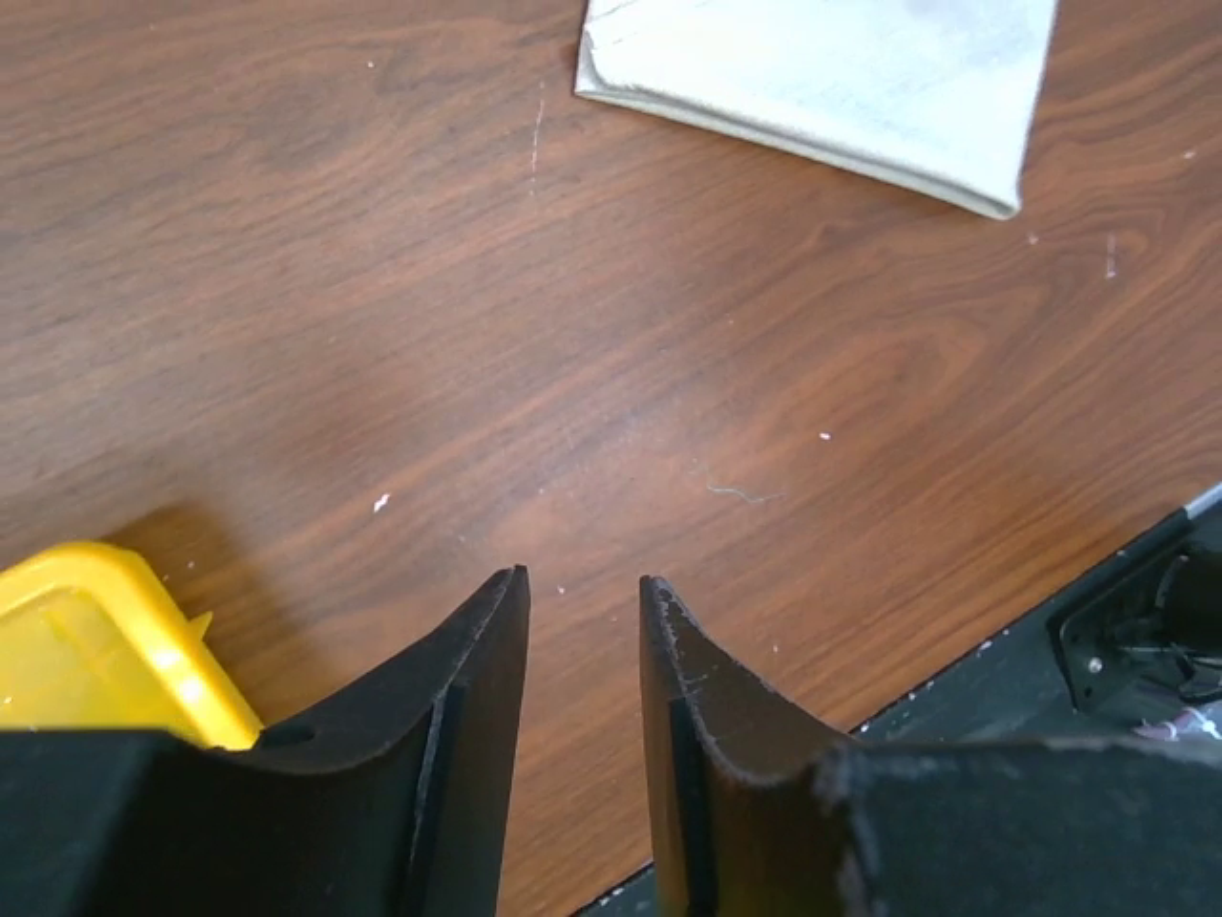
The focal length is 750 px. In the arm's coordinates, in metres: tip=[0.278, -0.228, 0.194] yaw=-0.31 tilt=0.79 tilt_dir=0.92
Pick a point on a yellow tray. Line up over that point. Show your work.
Yellow tray: pixel (100, 650)
Going straight down, the gripper lands at: (464, 477)
Gap right in the picture ≈ -0.135 m
Gap up in the picture ≈ -0.059 m
Picture right, in the arm's axes = (cos(yaw), sin(yaw)) = (cos(-0.31), sin(-0.31)) = (0.952, -0.305)
Picture up, in the arm's axes = (-sin(yaw), cos(yaw)) = (0.305, 0.952)
Move = gap right × picture right + gap up × picture up = -0.135 × (0.952, -0.305) + (-0.059) × (0.305, 0.952) = (-0.147, -0.015) m
New position = tip + move = (0.278, -0.228) + (-0.147, -0.015) = (0.131, -0.243) m
Distance to move = √((-0.147)² + (-0.015)²) = 0.148 m
Already lined up (within 0.02 m)? 0.148 ≥ 0.02, so no
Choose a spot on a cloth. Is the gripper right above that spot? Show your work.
Cloth: pixel (909, 94)
Going straight down, the gripper lands at: (464, 477)
Gap right in the picture ≈ 0.212 m
Gap up in the picture ≈ 0.178 m
Picture right, in the arm's axes = (cos(yaw), sin(yaw)) = (cos(-0.31), sin(-0.31)) = (0.952, -0.305)
Picture up, in the arm's axes = (-sin(yaw), cos(yaw)) = (0.305, 0.952)
Move = gap right × picture right + gap up × picture up = 0.212 × (0.952, -0.305) + 0.178 × (0.305, 0.952) = (0.256, 0.105) m
New position = tip + move = (0.278, -0.228) + (0.256, 0.105) = (0.534, -0.123) m
Distance to move = √(0.256² + 0.105²) = 0.277 m
Lined up (within 0.02 m)? 0.277 ≥ 0.02, so no
